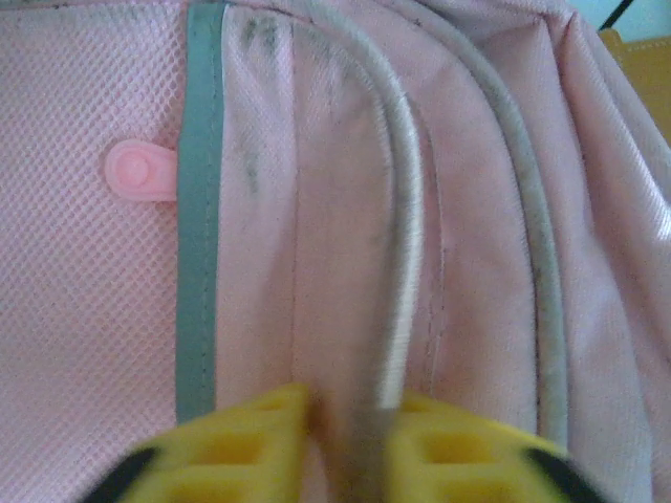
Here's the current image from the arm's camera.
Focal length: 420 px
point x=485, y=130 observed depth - 11.2cm
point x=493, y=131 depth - 11.2cm
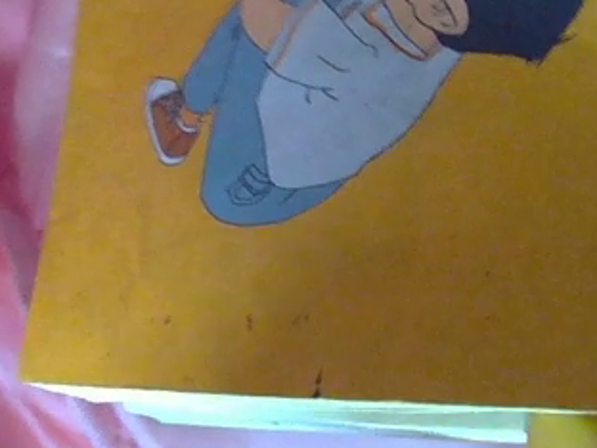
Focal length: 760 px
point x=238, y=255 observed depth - 10.9cm
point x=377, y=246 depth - 9.8cm
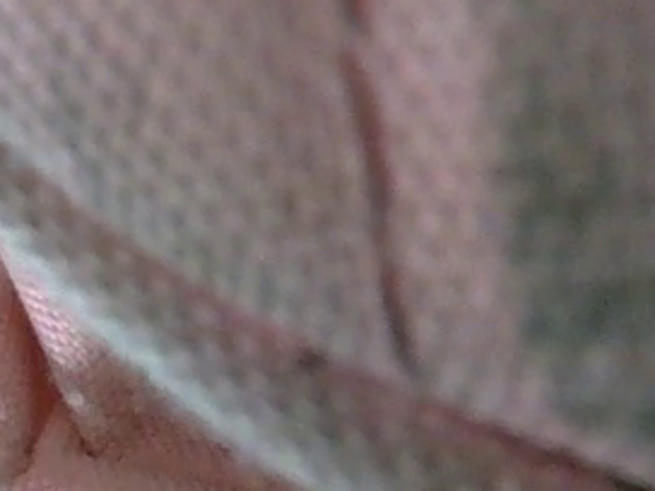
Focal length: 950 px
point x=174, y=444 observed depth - 7.1cm
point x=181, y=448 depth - 7.1cm
